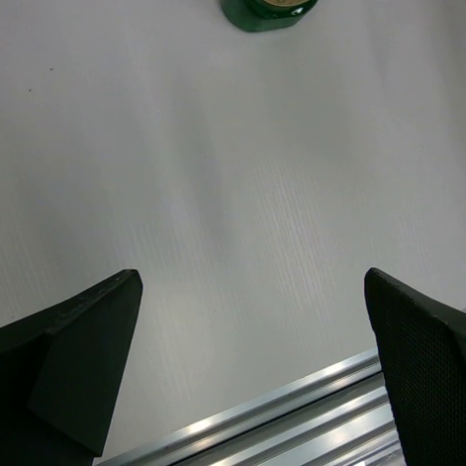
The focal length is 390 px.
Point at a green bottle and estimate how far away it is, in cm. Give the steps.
Location: (255, 11)
Opposite edges: (224, 11), (308, 11)
Span in the image = 308 − 224 = 84 px
Real span ≈ 7.2 cm
Depth = focal length × real span / span in the image = 390 × 7.2 / 84 = 33.4 cm
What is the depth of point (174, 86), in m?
0.325
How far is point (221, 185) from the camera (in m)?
0.338
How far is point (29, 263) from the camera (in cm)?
29.7
